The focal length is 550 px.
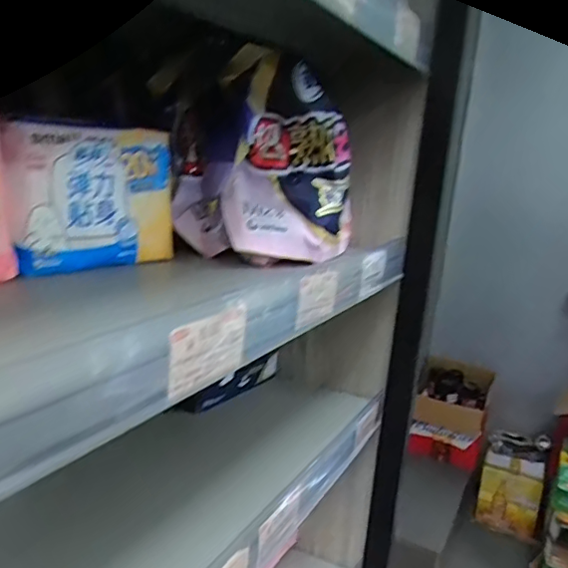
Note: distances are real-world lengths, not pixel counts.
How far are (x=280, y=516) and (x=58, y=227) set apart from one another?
9.04 inches

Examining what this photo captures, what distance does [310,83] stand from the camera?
1.334ft

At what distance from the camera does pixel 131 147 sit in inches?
14.62

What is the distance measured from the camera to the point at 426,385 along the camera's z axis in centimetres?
239.5

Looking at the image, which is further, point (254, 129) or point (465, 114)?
point (465, 114)

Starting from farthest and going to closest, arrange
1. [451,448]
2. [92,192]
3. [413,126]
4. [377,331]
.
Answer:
[451,448]
[377,331]
[413,126]
[92,192]

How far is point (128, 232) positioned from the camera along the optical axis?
1.240ft

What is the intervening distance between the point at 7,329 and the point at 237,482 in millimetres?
367

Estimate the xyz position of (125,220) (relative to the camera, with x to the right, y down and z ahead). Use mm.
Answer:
(-108, -43, 376)

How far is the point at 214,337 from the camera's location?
244mm

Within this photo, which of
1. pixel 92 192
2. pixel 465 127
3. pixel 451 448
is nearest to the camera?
pixel 92 192

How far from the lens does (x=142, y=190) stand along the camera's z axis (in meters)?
0.38

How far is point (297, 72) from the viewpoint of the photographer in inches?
15.99

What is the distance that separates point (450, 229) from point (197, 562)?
1.98m

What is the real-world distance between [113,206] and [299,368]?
0.30m

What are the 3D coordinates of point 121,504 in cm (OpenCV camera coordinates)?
(-17.7, 24.0, 60.2)

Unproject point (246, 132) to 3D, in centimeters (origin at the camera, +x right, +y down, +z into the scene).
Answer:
(-2.6, -10.6, 38.7)

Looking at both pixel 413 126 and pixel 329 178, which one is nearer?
pixel 329 178

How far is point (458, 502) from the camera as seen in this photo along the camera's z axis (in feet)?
7.19

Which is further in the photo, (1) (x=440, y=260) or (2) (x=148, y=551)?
(1) (x=440, y=260)

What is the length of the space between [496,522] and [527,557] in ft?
0.59

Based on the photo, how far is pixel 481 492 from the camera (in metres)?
2.20

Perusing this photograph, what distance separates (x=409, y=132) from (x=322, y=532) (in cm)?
42.6
